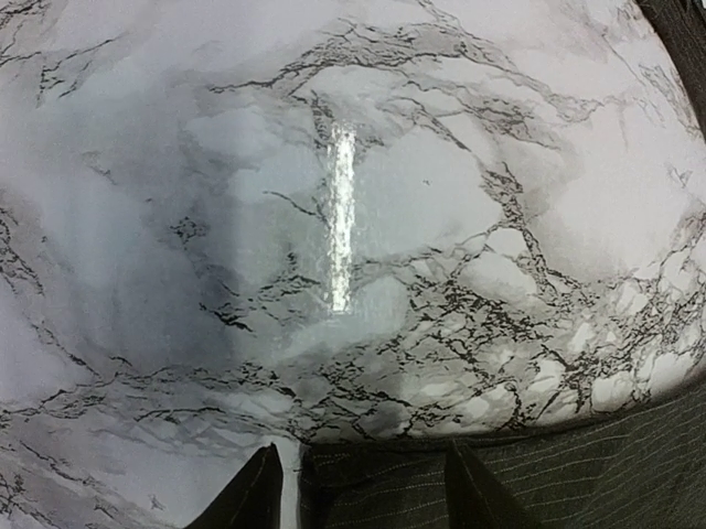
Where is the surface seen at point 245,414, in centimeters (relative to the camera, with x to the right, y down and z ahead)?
(-3.7, 4.6, 11.0)

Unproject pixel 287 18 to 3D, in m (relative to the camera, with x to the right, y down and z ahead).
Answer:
(-0.023, -0.080, 0.097)

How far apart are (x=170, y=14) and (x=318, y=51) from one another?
5.0 centimetres

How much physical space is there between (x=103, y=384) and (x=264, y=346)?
57 mm

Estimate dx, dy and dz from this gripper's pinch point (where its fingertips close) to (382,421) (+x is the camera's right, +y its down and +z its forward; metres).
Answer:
(0.007, -0.001, 0.029)

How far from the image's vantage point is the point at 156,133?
93 millimetres

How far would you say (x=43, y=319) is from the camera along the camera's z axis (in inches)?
3.50

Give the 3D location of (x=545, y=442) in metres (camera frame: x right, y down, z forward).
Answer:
(0.083, 0.076, 0.140)

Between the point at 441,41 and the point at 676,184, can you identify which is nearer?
the point at 441,41

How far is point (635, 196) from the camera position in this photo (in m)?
0.143

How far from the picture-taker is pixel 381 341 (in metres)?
0.118

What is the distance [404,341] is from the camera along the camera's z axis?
12.0 centimetres

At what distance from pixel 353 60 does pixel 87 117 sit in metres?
0.085

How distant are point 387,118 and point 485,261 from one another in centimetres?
5.8

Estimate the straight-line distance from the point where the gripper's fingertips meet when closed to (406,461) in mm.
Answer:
36

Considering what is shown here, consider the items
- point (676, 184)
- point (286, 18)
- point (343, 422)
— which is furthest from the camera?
point (676, 184)

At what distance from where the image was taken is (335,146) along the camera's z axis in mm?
107

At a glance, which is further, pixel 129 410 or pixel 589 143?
pixel 589 143

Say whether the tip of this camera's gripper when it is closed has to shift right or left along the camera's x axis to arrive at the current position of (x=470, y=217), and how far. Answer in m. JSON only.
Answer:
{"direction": "right", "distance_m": 0.036}

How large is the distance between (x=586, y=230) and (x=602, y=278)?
0.081 feet

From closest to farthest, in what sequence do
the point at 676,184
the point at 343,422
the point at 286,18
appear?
the point at 286,18, the point at 343,422, the point at 676,184

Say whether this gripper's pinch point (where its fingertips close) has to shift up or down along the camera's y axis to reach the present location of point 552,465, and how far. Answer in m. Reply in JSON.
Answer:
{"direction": "down", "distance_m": 0.036}

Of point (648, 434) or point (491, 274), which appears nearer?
point (491, 274)

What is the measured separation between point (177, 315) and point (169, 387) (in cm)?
2.4

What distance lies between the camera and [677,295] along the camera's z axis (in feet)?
0.537

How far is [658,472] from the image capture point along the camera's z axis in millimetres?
174

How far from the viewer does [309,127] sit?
10.4 cm
